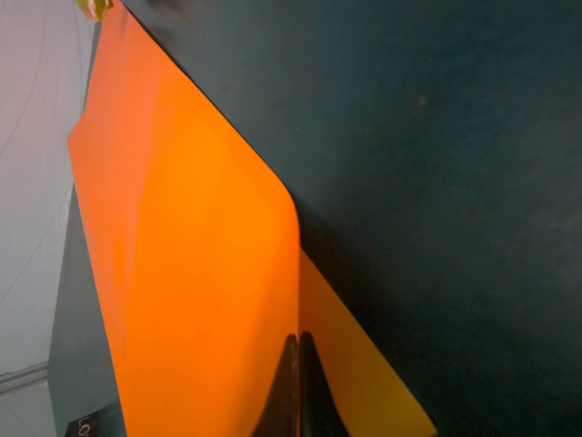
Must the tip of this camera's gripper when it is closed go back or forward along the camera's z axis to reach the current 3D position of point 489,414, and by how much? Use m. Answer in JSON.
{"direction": "back", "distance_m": 0.025}

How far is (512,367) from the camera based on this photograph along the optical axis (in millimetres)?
67

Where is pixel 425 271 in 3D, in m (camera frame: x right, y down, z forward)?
(0.045, 0.016, 0.081)

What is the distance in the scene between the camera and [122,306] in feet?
0.796

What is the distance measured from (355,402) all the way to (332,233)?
62 mm

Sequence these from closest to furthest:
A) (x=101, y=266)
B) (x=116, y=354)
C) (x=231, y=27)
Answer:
(x=231, y=27)
(x=116, y=354)
(x=101, y=266)

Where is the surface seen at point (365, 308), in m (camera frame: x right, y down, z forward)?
(0.029, 0.032, 0.095)

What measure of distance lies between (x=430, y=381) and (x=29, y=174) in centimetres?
63.4

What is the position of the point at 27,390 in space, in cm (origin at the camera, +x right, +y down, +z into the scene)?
(-60.3, 36.9, 59.1)

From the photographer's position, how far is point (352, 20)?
0.320 ft

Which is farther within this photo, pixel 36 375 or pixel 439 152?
pixel 36 375

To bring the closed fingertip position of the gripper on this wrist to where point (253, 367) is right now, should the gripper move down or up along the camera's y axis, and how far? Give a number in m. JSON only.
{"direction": "down", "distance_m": 0.024}

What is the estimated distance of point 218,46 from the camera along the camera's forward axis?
0.517ft

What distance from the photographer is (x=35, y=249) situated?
487 mm

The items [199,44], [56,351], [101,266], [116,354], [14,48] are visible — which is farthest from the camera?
[56,351]

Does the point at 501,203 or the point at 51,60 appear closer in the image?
the point at 501,203

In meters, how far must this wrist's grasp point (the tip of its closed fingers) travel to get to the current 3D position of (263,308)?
0.034

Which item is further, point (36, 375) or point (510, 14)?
point (36, 375)

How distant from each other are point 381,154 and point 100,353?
1.313 ft

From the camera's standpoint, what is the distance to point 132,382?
221 mm

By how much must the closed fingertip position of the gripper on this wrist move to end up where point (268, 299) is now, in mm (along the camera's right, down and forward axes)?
(-13, -10, 28)

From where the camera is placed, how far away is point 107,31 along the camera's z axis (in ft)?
1.081

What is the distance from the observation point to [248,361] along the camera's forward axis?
131 millimetres

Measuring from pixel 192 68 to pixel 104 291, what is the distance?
252 mm

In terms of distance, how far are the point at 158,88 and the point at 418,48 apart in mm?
211

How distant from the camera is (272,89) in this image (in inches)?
4.98

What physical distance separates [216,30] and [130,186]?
164mm
